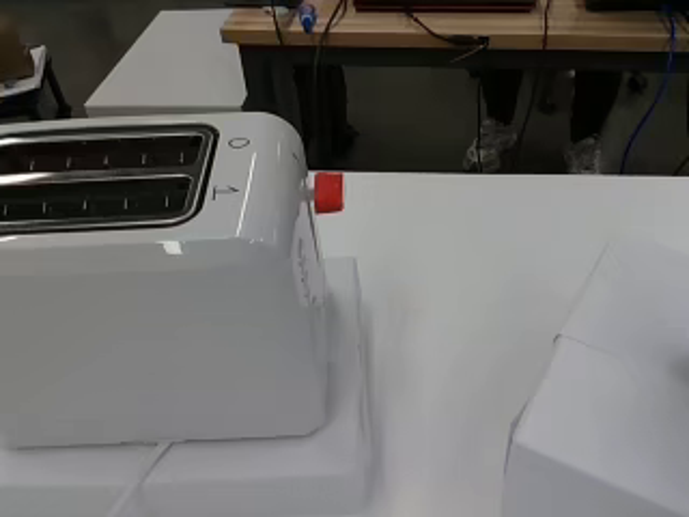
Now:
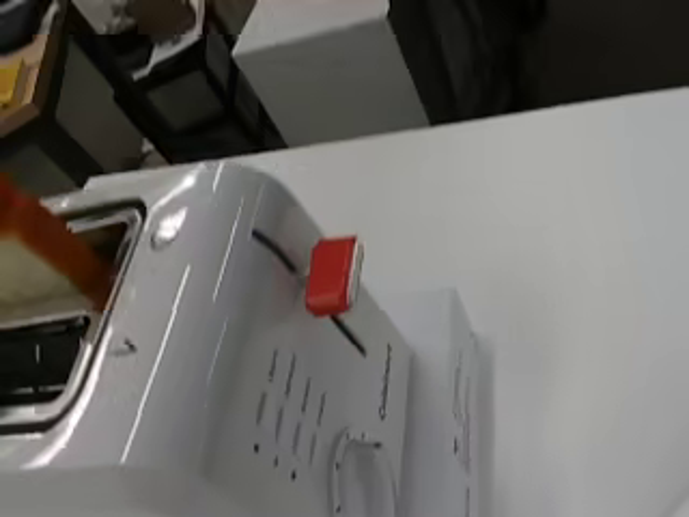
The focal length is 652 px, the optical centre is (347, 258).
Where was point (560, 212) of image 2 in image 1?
[415, 231]
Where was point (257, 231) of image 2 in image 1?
[294, 154]
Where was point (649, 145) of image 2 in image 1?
[470, 198]
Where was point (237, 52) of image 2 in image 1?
[89, 105]
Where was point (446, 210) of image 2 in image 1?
[333, 222]
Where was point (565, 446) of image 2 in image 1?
[421, 364]
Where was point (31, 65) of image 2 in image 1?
out of view
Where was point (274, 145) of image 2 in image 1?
hidden
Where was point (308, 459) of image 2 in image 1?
[308, 296]
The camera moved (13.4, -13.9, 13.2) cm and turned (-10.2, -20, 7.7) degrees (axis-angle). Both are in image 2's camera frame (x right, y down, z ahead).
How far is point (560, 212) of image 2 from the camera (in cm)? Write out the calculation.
In image 1: (415, 231)
Lens distortion: small
With the camera's turn undone = (415, 231) rotated by (10.2, 20, -7.7) degrees = (656, 75)
Parallax in y = 75 - 212 = -137 px
Pixels from centre = 75 - 258 = -183 px
Depth = (focal length * move down - pixels from centre * move ahead) / parallax = (652 * (-13.9) - (-183) * 13.2) / (-137) = (-9062.8 - (-2415.6)) / (-137) = -6647.2 / (-137) = 48.5 cm
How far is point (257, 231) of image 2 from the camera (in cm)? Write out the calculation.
In image 1: (294, 154)
Lens distortion: small
With the camera's turn undone = (294, 154) rotated by (10.2, 20, -7.7) degrees = (506, 17)
Parallax in x = 506 - 257 = 249 px
Pixels from centre = 506 - 347 = 159 px
Depth = (focal length * move right - pixels from centre * move ahead) / parallax = (652 * 13.4 - 159 * 13.2) / 249 = (8736.8 - 2098.8) / 249 = 6638 / 249 = 26.7 cm
